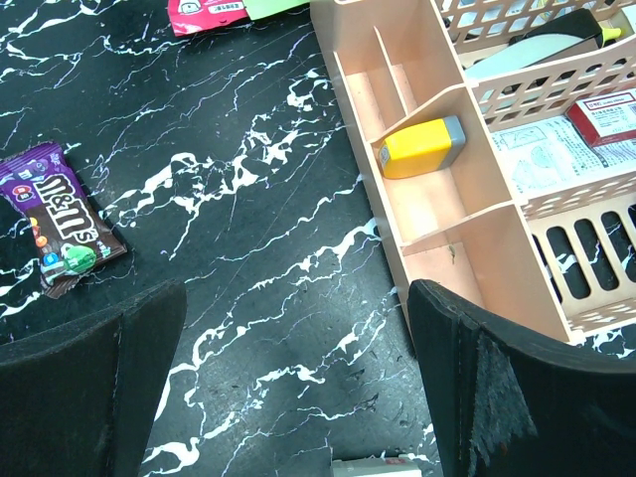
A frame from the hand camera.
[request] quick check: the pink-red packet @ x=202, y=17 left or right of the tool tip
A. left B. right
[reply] A.
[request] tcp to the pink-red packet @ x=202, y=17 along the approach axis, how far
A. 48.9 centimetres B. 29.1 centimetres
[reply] B.
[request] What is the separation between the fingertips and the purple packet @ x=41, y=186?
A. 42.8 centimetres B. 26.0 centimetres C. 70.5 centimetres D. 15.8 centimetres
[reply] B.
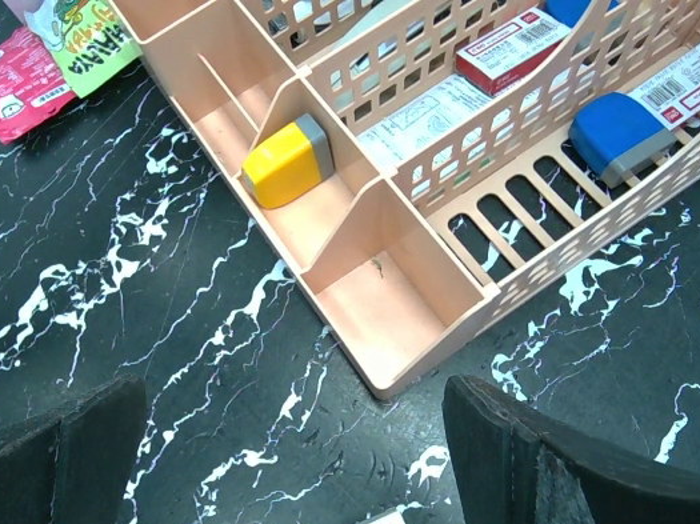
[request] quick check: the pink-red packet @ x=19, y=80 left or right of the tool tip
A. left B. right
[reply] A.
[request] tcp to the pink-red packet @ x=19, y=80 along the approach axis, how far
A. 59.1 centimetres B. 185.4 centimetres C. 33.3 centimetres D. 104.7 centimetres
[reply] C.
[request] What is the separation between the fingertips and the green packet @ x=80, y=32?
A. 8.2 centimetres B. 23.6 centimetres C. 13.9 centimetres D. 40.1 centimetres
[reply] D.
